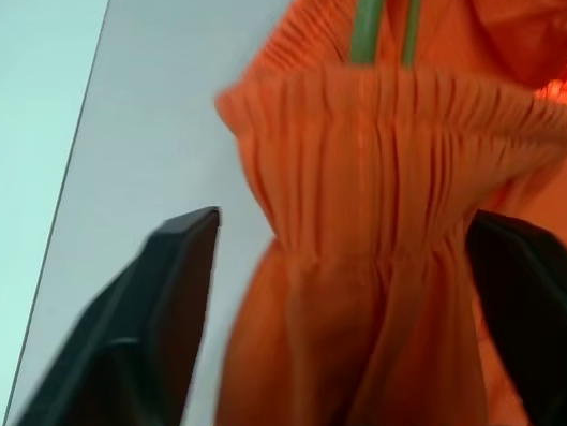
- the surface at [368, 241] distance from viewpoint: 7.8 centimetres.
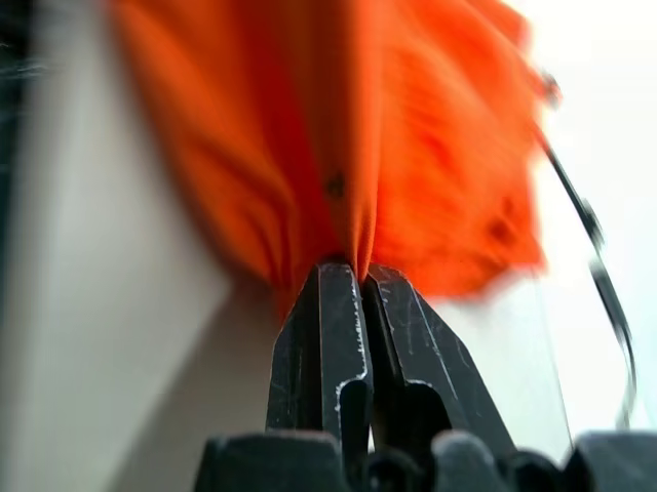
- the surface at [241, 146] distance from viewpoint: 9.8 centimetres.
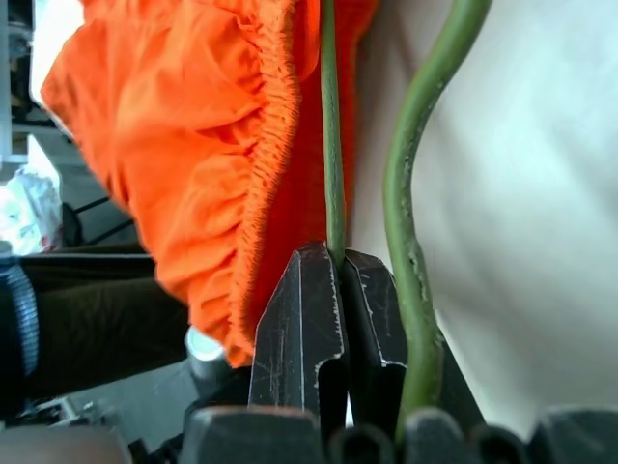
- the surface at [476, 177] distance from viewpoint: 12.4 centimetres.
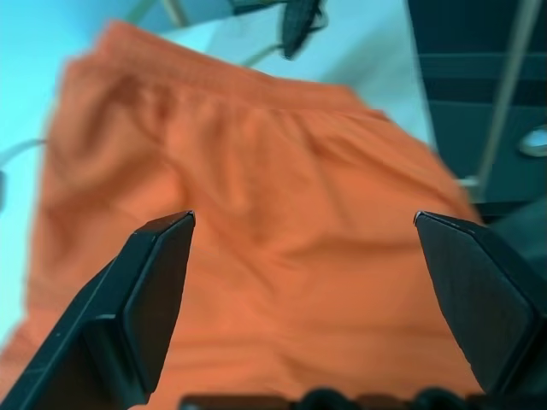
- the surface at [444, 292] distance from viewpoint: 8.8 centimetres.
